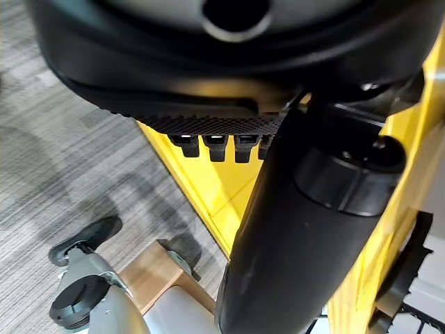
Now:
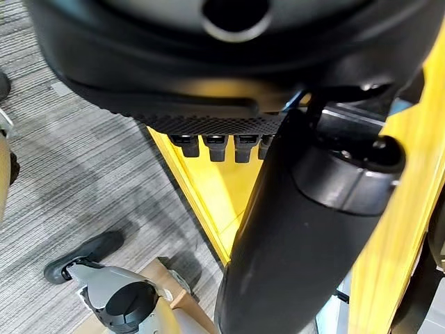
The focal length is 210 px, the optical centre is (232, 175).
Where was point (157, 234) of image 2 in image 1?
[155, 217]
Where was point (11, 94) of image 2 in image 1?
[3, 88]
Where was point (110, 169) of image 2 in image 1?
[103, 157]
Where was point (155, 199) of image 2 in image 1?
[150, 184]
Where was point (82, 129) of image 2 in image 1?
[72, 119]
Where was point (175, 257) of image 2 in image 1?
[174, 238]
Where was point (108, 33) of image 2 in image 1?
on the gripper
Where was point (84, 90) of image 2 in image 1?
on the gripper
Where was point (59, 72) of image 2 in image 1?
on the gripper
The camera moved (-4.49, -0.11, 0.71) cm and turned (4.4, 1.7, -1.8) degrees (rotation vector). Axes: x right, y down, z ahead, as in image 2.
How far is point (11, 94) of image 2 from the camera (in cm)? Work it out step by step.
In image 1: (3, 88)
Lens distortion: too large to triangulate
Estimated depth ≈ 45.2 cm
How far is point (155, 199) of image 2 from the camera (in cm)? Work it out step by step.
In image 1: (150, 184)
Lens distortion: small
Corrected for the turn = (150, 184) rotated by (-4.4, -1.7, 1.8) degrees = (142, 198)
Shift in x = 142 - 155 = -13 px
Pixels from centre = 142 - 232 = -90 px
Depth = (focal length * move right - pixels from centre * move ahead) / shift = (210 * (-4.49) - (-90) * 0.71) / (-13) = (-942.9 - (-63.9)) / (-13) = -879 / (-13) = 67.6 cm
